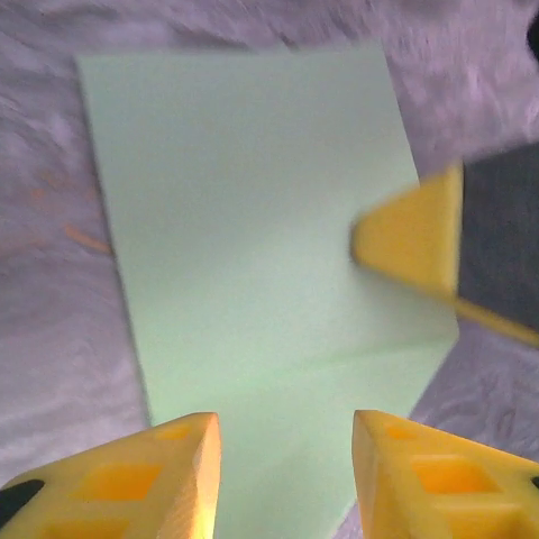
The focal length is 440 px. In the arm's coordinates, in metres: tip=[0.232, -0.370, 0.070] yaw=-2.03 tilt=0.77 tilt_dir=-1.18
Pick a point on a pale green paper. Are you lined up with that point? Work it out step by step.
Pale green paper: at (241, 160)
Where the gripper would land if it went straight down: (193, 396)
Error right in the picture: about 0.015 m
Error up in the picture: about 0.078 m
Picture right, in the arm's axes = (cos(yaw), sin(yaw)) = (cos(-2.03), sin(-2.03)) = (-0.443, -0.896)
Picture up, in the arm's axes = (-sin(yaw), cos(yaw)) = (0.896, -0.443)
Move = error right * picture right + error up * picture up = 0.015 * (-0.443, -0.896) + 0.078 * (0.896, -0.443) = (0.063, -0.048) m
Target = tip + move = (0.232, -0.370) + (0.063, -0.048) = (0.295, -0.418) m
Length of the move = sqrt(0.063^2 + (-0.048)^2) = 0.079 m
Lined up (within 0.02 m)? 0.079 >= 0.02, so no
